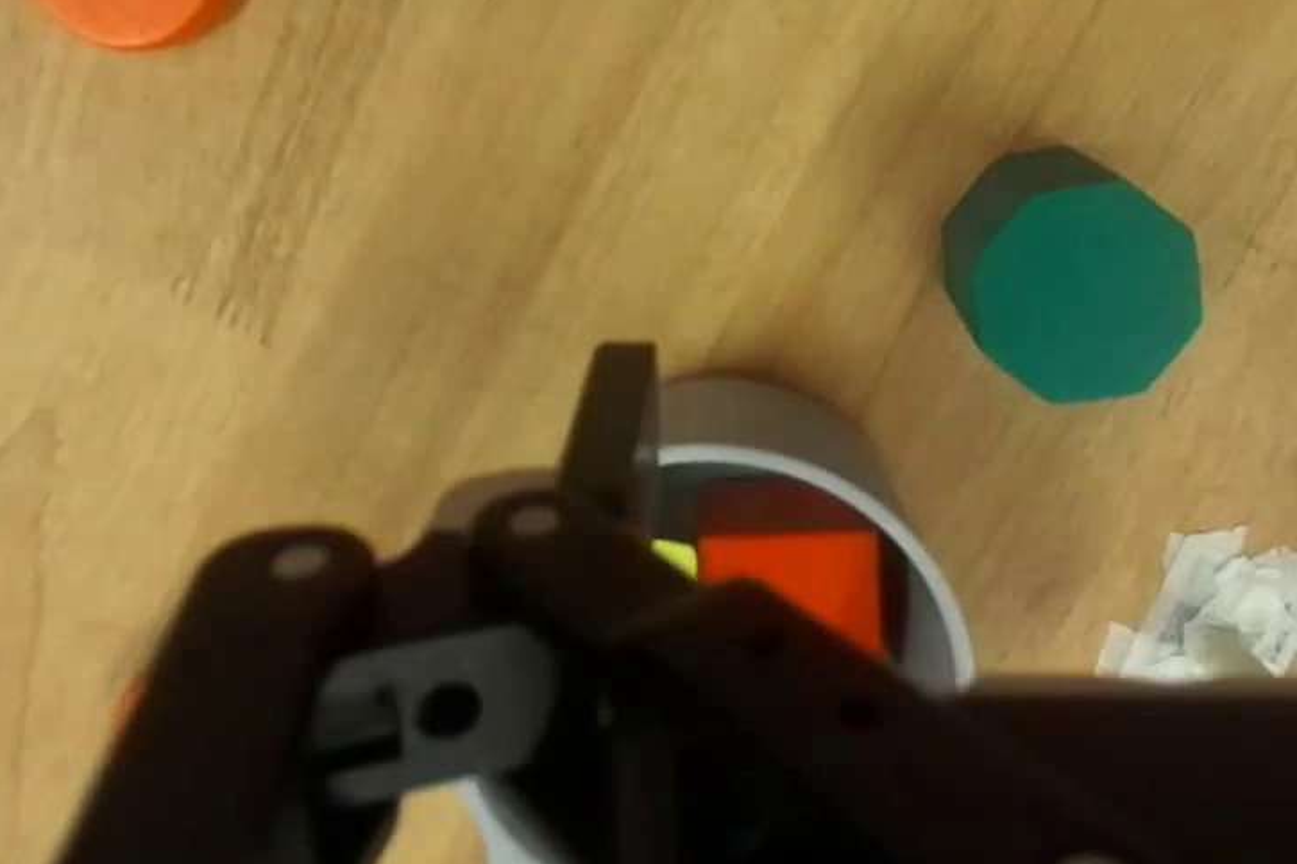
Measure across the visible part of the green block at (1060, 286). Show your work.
True size ~ 3.7 cm
Opposite edges: (998, 367), (1138, 189)
Size in the image = sqrt((1138 - 998)**2 + (367 - 189)**2) = 226 px
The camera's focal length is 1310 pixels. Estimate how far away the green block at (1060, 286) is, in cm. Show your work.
Depth = focal length * true size / size in the image = 1310 * 3.7 / 226 = 21.4 cm
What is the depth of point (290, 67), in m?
0.25
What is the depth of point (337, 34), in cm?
24.7
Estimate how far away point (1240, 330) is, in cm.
25.6
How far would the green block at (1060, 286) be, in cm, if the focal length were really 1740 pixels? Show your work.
Depth = focal length * true size / size in the image = 1740 * 3.7 / 226 = 28.5 cm
